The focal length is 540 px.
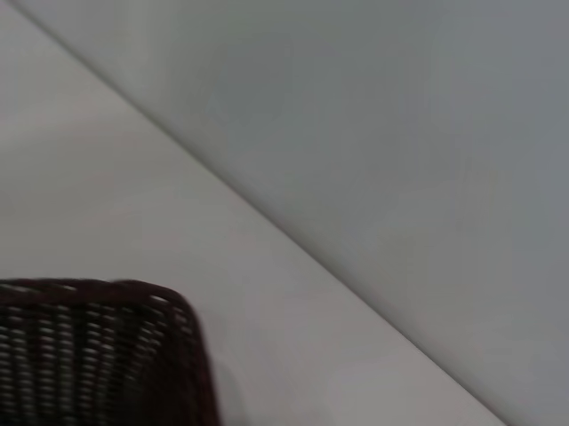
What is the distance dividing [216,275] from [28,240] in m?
0.16

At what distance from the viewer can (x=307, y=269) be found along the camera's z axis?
0.51 m

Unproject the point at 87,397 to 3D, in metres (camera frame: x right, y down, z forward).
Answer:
(-0.135, 0.122, 0.361)

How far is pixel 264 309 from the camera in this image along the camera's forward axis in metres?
0.46

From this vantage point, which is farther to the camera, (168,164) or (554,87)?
(168,164)

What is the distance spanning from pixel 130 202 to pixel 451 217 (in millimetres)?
291

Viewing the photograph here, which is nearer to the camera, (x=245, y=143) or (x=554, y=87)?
(x=554, y=87)

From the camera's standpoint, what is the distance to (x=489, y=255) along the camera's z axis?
0.41 metres

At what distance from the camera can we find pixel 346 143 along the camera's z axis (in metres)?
0.44

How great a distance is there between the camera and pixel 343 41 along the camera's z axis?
0.40 metres

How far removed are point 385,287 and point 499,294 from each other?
10.6 centimetres

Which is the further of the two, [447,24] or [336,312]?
[336,312]

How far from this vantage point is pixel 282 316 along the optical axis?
0.46 metres

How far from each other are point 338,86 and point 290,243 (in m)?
0.18

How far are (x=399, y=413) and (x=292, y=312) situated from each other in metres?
0.12

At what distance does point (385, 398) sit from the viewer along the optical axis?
0.43m

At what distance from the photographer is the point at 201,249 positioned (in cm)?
48.9

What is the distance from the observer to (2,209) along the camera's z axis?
47.7 centimetres

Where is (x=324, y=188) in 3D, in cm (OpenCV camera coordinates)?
(3.0, -2.3, 47.6)

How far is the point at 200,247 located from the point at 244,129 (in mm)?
117

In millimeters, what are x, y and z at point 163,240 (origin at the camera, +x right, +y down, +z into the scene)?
(-116, 24, 489)
